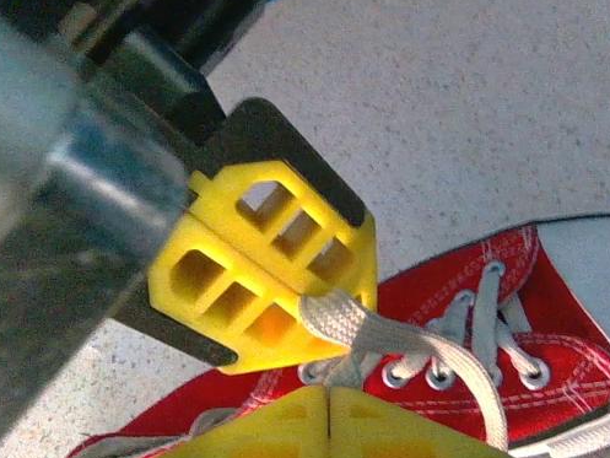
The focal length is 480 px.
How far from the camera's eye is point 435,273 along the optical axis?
0.675 ft

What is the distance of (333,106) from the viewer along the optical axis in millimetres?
346

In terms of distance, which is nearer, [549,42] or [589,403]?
[589,403]

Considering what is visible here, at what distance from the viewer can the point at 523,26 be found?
31.0 centimetres

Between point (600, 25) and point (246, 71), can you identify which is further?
point (246, 71)

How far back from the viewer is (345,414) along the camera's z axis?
3.04 inches

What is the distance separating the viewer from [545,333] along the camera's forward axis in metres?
0.161

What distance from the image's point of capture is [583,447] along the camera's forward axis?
0.511 feet

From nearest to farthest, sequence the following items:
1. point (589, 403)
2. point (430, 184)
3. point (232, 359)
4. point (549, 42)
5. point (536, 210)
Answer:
point (232, 359)
point (589, 403)
point (536, 210)
point (430, 184)
point (549, 42)

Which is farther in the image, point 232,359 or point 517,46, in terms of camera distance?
point 517,46

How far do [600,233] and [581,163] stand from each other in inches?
3.18

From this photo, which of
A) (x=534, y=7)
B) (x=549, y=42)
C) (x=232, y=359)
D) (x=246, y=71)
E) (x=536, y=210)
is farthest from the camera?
(x=246, y=71)

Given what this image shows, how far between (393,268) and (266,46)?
0.892ft

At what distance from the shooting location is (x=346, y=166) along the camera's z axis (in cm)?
30.5

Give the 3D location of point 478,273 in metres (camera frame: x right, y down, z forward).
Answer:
(0.071, 0.018, 0.193)

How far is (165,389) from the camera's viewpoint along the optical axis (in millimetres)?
267

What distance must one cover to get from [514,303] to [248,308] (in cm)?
11.7

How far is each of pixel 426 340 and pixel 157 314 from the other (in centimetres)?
6.1

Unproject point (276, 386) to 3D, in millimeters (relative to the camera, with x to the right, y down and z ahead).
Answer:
(-10, 54, 166)

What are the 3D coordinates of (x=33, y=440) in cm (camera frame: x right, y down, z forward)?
(-16.0, 12.5, 28.6)

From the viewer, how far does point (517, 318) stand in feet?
0.571

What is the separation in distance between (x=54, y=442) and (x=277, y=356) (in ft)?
0.769

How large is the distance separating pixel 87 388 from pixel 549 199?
28.1 centimetres
